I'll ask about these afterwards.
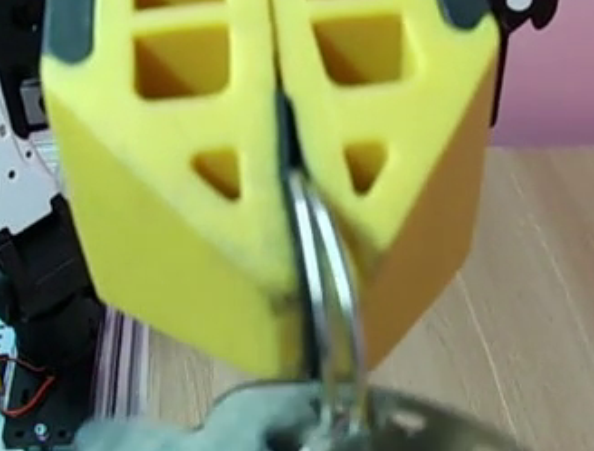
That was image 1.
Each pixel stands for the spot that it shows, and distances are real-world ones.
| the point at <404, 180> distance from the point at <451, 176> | 0.3 inches |
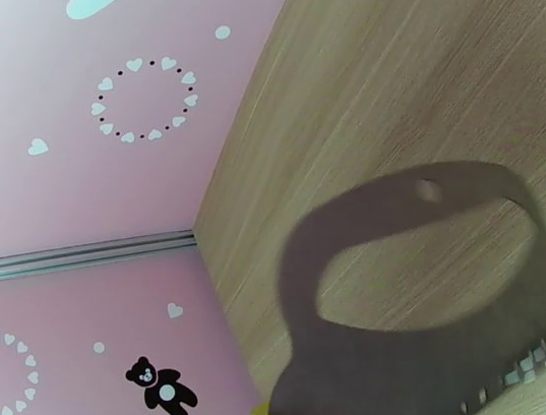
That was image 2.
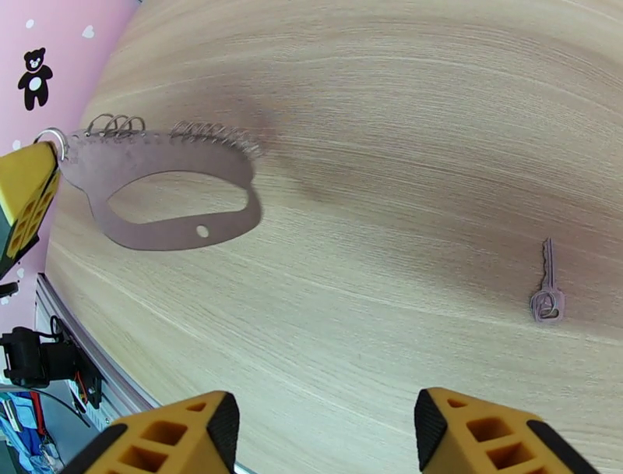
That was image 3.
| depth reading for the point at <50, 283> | 18.2 inches |
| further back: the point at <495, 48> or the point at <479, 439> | The point at <495, 48> |
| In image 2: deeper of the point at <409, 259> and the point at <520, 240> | The point at <409, 259> |
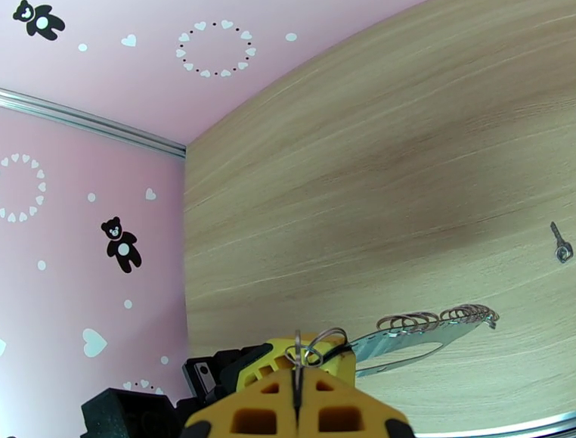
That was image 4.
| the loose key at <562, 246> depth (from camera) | 10.6 inches |
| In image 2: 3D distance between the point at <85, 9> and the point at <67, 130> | 8.4 inches |
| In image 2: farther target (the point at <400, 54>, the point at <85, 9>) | The point at <85, 9> |
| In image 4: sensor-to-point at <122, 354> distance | 25.0 inches |
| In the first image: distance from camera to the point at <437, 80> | 3.1 inches |
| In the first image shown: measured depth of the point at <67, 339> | 21.8 inches |
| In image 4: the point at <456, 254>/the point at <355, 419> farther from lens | The point at <456, 254> |
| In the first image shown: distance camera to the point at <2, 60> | 5.2 inches |
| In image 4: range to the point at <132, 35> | 19.9 inches |
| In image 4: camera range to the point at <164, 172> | 34.7 inches |
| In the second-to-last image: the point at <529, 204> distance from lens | 7.1 inches |
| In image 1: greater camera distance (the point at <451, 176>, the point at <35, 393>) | The point at <35, 393> |
